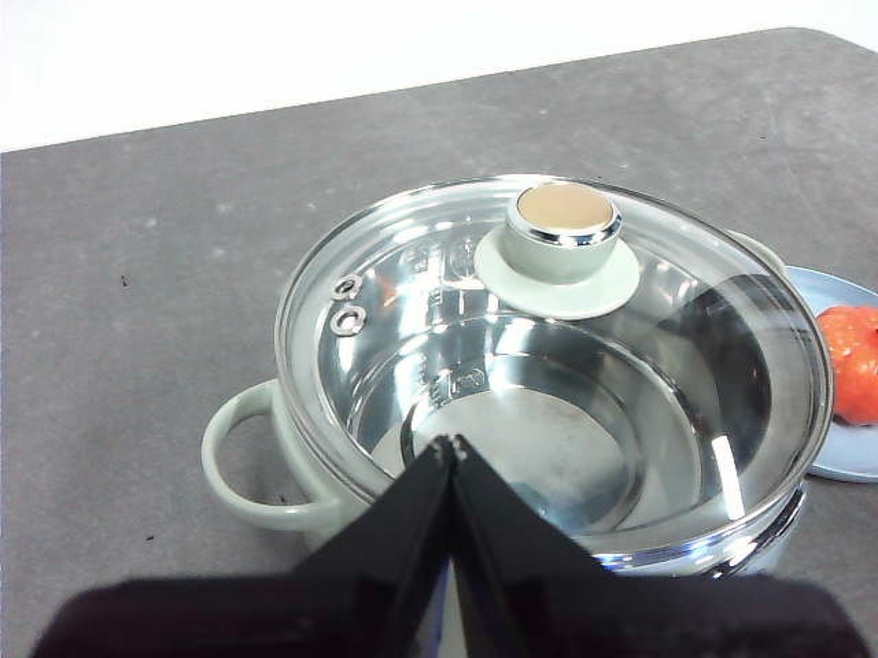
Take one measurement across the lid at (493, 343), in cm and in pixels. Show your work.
Real size ≈ 22.9 cm
Endpoints: (285, 296), (829, 421)
Size in the image = √((829 - 285)² + (421 - 296)²) = 558 px
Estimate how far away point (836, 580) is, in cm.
33.7
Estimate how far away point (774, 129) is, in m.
0.722
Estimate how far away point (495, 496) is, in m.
0.100
